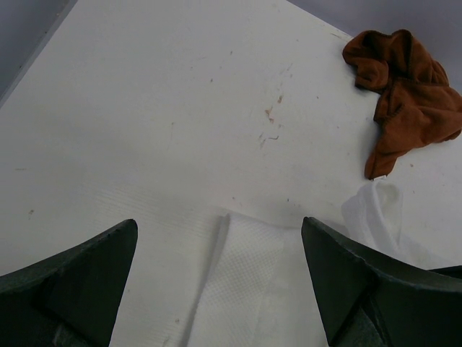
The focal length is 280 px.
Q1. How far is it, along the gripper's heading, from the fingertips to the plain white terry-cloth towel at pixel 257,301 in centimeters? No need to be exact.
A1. Measured along the approach axis, the fingertips are short of the plain white terry-cloth towel at pixel 257,301 by 3 cm.

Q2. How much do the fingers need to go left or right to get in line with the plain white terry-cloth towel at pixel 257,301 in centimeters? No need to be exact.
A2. The left/right displacement of the plain white terry-cloth towel at pixel 257,301 relative to the tool tip is 3 cm to the right.

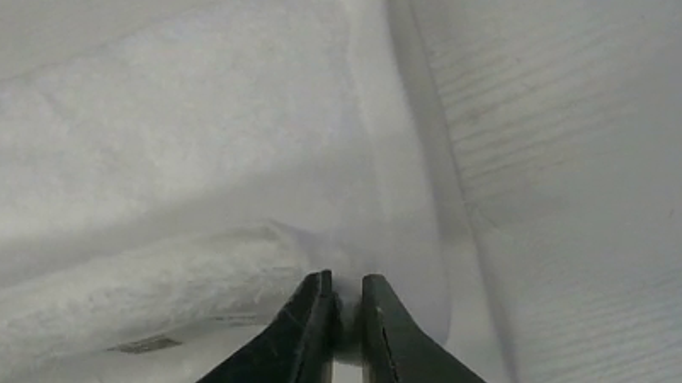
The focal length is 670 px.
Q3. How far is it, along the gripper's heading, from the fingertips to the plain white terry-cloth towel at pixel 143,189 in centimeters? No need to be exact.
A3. Measured along the approach axis, the fingertips are short of the plain white terry-cloth towel by 10 cm.

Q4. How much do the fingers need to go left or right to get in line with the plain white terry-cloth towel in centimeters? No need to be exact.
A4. The left/right displacement of the plain white terry-cloth towel relative to the tool tip is 9 cm to the left.

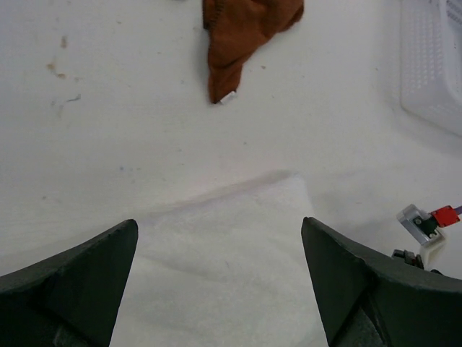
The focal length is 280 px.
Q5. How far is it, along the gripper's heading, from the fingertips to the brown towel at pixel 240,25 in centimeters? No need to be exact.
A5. Measured along the approach axis, the fingertips are short of the brown towel at pixel 240,25 by 32 cm.

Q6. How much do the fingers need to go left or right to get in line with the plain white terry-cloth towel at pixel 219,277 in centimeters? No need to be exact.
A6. The left/right displacement of the plain white terry-cloth towel at pixel 219,277 relative to the tool tip is 1 cm to the left.

